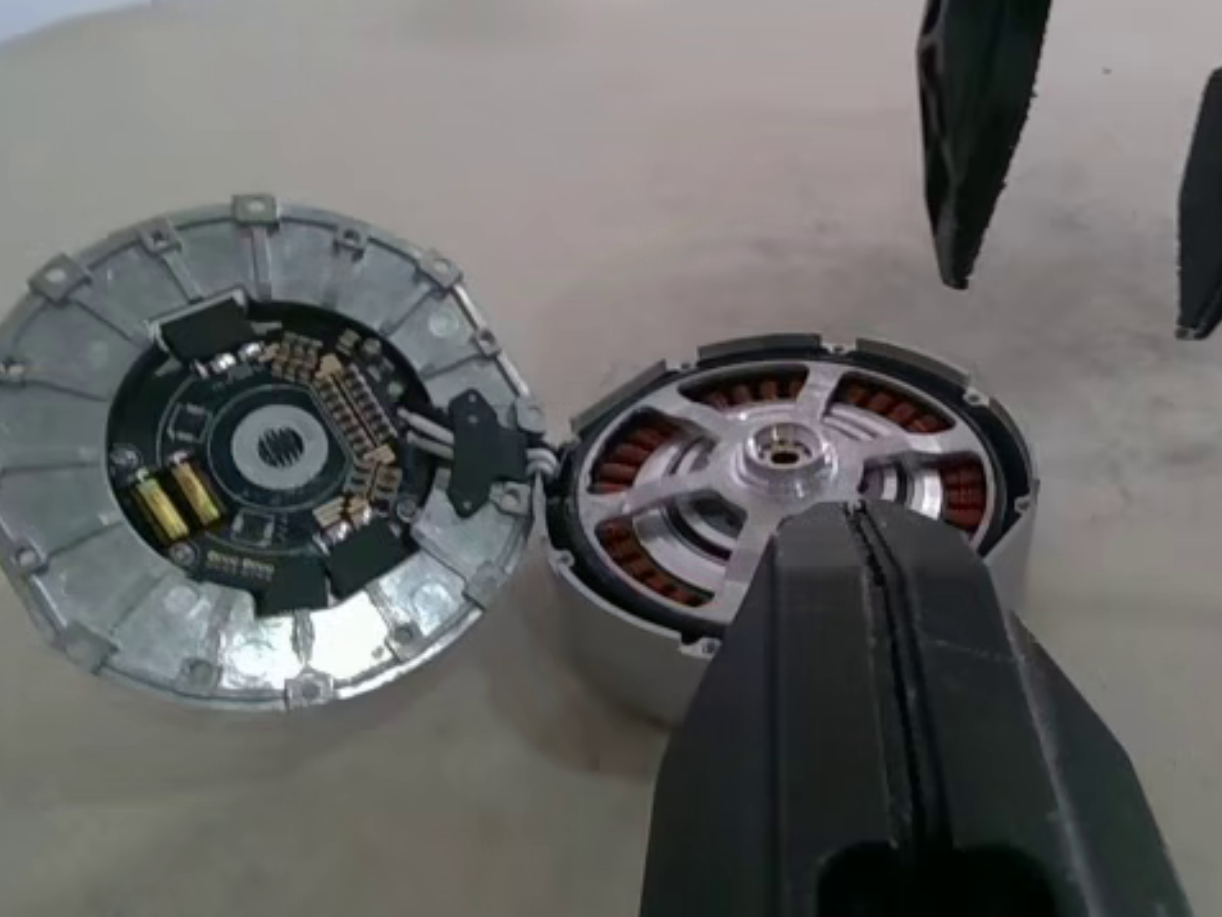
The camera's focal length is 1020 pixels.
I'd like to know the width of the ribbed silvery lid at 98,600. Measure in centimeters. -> about 7.8cm
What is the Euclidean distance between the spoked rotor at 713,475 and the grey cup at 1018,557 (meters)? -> about 0.054m
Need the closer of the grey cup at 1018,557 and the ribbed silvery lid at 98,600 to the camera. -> the ribbed silvery lid
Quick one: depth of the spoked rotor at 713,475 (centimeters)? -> about 17.6cm
